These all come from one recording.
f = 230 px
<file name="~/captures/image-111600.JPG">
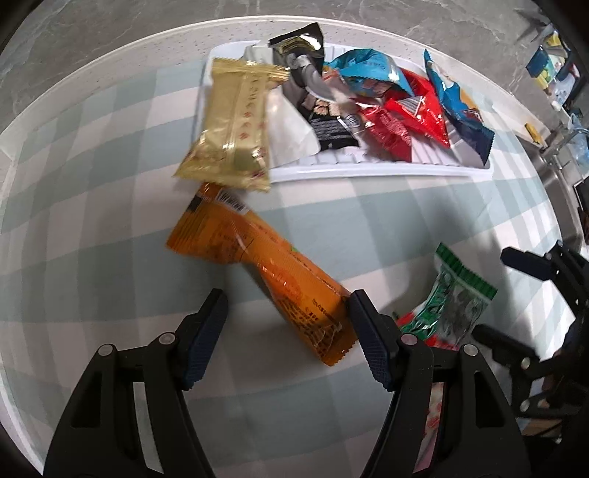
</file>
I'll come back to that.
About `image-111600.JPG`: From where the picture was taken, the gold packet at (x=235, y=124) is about 12 centimetres away.
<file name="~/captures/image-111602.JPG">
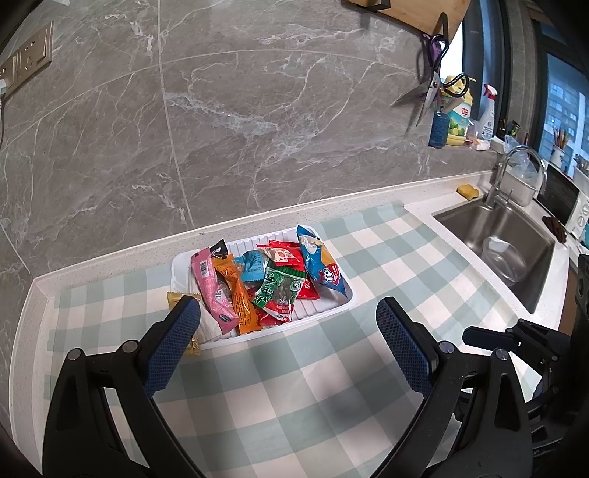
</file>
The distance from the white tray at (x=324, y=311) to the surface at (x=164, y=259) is 34 centimetres.
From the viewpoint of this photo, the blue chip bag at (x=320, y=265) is 37 centimetres away.
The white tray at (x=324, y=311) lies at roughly 37 centimetres from the camera.
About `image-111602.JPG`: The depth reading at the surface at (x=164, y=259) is 42 centimetres.
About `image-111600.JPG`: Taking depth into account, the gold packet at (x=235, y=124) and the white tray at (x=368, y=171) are 9 centimetres apart.
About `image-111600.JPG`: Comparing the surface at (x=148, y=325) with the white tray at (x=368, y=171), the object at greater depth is the white tray at (x=368, y=171).
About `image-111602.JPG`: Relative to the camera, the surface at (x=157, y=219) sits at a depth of 38 centimetres.
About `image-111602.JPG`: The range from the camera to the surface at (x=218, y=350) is 30 centimetres.
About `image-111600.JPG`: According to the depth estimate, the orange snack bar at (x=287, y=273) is 12 centimetres from the camera.
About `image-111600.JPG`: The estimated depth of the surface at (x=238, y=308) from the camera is 13 centimetres.
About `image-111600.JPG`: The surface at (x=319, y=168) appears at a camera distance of 14 centimetres.
